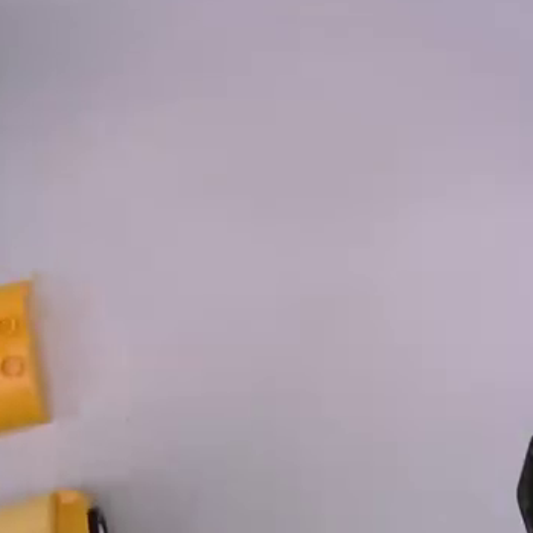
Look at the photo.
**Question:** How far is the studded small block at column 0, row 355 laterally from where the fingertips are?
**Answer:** Close to 9.3 centimeters to the left.

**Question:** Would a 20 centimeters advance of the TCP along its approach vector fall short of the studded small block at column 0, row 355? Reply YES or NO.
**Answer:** NO.

